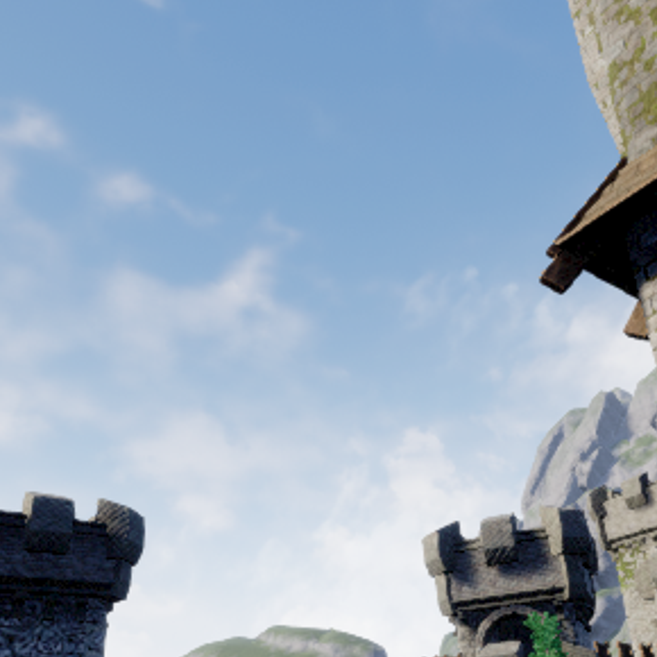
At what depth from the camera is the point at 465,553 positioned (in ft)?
97.2

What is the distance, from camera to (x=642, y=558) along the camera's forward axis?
4314 centimetres

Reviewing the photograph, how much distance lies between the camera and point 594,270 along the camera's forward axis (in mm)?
8290

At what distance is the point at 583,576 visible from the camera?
27.5 meters

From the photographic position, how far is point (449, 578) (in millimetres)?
29386

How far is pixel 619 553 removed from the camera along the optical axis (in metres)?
44.6

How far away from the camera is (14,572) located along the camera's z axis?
76.3 feet
